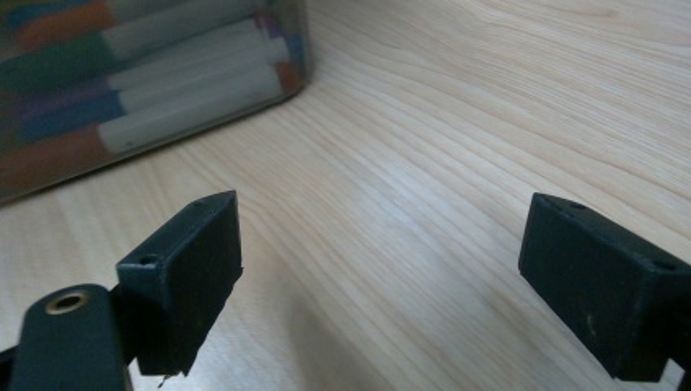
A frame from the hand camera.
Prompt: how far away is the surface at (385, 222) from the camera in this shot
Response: about 13.1 centimeters

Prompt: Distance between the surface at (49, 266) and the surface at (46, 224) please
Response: about 2.4 centimeters

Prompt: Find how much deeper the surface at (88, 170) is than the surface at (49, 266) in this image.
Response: about 2.6 centimeters

